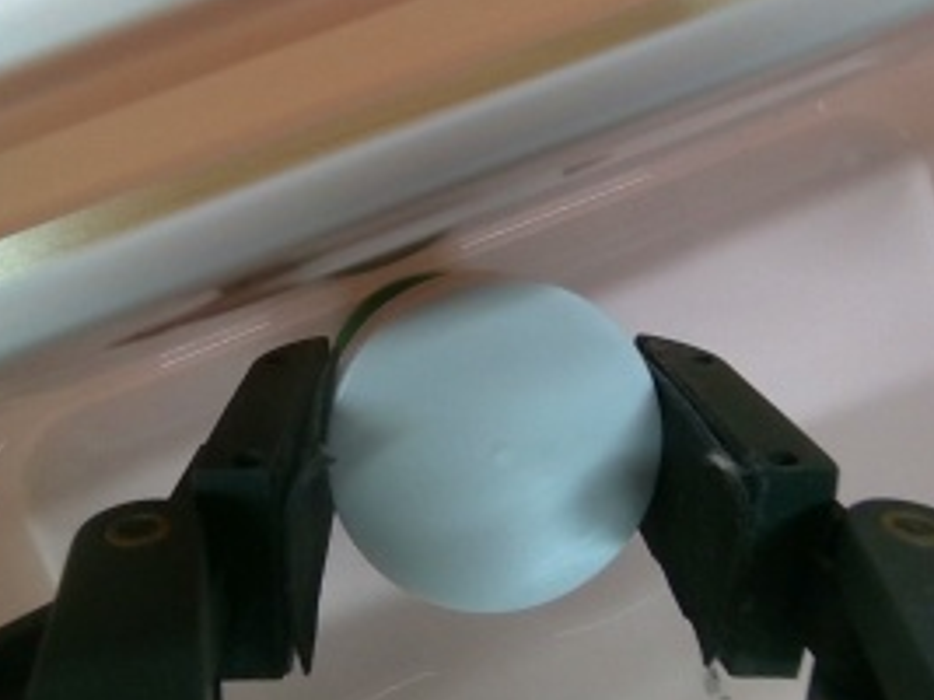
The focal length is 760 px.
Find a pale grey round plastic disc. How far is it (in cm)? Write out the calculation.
Position in the image: (494, 411)
Edge pixels: (330, 444), (659, 444)
Size in pixels = 659 - 330 = 329 px
Actual size ~ 4.0 cm
Distance = focal length * actual size / size in pixels = 760 * 4.0 / 329 = 9.2 cm
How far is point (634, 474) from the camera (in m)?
0.092
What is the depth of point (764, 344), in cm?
16.2
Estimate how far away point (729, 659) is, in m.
0.078
